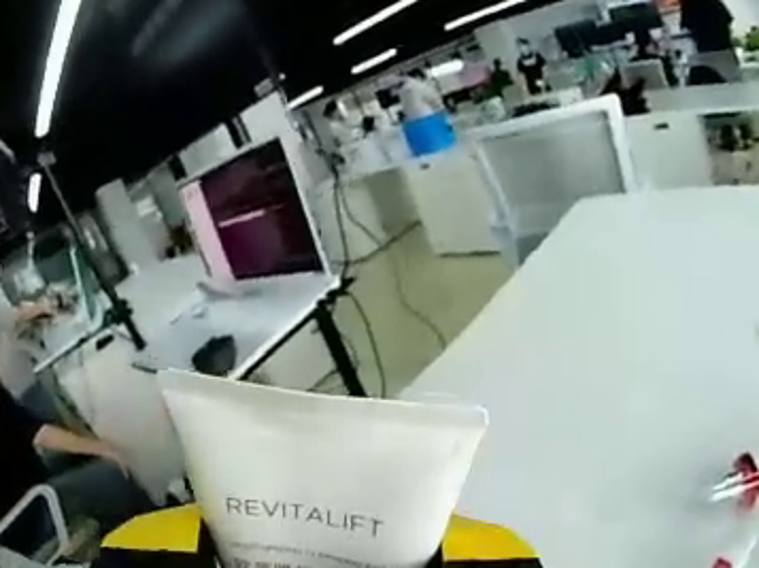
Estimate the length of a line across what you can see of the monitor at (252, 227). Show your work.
Actual span ≈ 20.8 cm
Opposite edges: (228, 160), (270, 276)
Span in pixels = sqrt((270 - 228)^2 + (276 - 160)^2) = 123 px
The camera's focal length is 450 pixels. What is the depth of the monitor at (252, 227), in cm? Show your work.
Distance from the camera = focal length * actual span / span in pixels = 450 * 20.8 / 123 = 76.1 cm
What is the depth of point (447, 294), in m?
2.556
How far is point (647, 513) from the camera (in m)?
0.258
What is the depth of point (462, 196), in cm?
265.1
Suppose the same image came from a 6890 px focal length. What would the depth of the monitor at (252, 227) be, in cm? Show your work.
Distance from the camera = focal length * actual span / span in pixels = 6890 * 20.8 / 123 = 1165.1 cm
